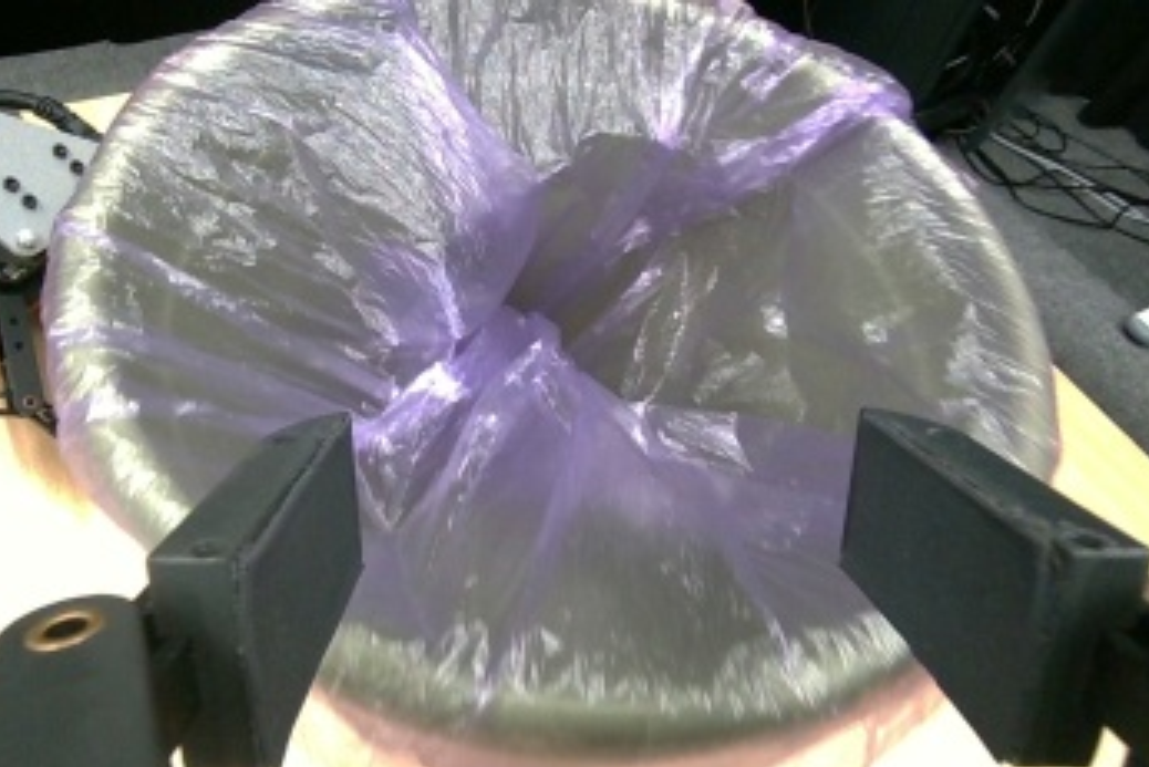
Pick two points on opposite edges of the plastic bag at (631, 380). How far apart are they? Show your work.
Actual span ≈ 21.3 cm
Edge pixels: (51, 380), (1047, 380)
Span in the image = 1047 − 51 = 996 px
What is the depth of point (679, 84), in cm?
21.8
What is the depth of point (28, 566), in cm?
29.9
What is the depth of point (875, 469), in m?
0.091
